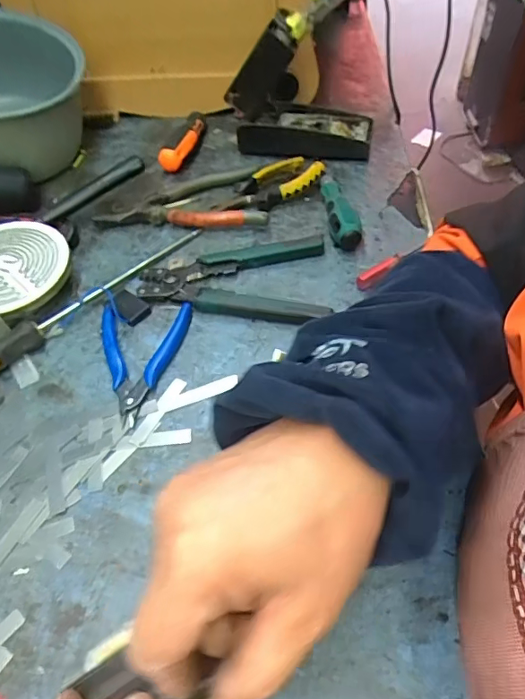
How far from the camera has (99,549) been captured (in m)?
0.34

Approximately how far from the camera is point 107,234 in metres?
0.55

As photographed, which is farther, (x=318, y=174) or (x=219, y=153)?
(x=219, y=153)

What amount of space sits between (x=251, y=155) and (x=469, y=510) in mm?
496

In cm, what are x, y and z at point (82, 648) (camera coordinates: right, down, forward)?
(-10.9, 18.2, 30.4)

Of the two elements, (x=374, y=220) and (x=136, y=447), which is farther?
(x=374, y=220)

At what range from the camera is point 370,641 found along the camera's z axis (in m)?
0.29

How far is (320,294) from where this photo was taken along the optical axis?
0.47 m

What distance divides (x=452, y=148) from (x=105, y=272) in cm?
197.7

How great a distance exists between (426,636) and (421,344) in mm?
183

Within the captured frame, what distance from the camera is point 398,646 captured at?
293mm

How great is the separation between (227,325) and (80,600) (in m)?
0.24

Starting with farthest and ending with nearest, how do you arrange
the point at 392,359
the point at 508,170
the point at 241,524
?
1. the point at 508,170
2. the point at 392,359
3. the point at 241,524

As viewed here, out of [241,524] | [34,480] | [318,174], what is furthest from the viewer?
[318,174]

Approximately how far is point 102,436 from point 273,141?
16.52 inches

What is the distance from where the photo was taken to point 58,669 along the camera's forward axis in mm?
298

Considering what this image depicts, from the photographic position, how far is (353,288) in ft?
1.58

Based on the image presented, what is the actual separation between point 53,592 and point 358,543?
231 mm

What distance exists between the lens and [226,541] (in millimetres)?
179

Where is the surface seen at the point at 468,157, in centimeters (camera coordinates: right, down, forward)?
(82.3, -76.7, 200.9)

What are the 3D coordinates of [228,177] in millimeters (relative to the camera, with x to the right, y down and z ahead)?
(-39, -202, 590)

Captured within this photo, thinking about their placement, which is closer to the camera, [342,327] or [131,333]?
[342,327]

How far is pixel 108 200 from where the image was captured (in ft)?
1.86
